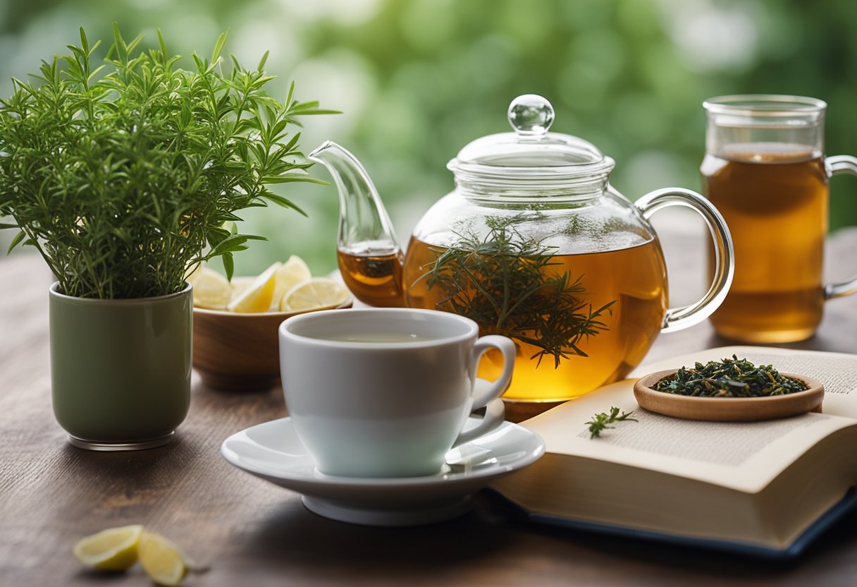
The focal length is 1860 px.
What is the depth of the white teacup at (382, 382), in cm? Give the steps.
Opposite edges: (280, 373), (513, 373)
True size ≈ 9.8 cm
Size in pixels = 513 - 280 = 233 px
Distance = focal length * true size / size in pixels = 1860 * 9.8 / 233 = 78.2 cm
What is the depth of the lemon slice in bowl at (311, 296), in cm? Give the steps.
Opposite edges: (279, 303), (350, 292)
True size ≈ 3.8 cm
Size in pixels = sqrt((350 - 279)^2 + (303 - 292)^2) = 72 px
Distance = focal length * true size / size in pixels = 1860 * 3.8 / 72 = 98.2 cm
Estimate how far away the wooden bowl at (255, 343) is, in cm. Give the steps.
Opposite edges: (192, 312), (308, 312)
True size ≈ 6.0 cm
Size in pixels = 308 - 192 = 116 px
Distance = focal length * true size / size in pixels = 1860 * 6.0 / 116 = 96.2 cm
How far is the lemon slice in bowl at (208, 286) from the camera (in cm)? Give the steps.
Opposite edges: (192, 289), (233, 289)
True size ≈ 2.2 cm
Size in pixels = 233 - 192 = 41 px
Distance = focal length * true size / size in pixels = 1860 * 2.2 / 41 = 99.8 cm
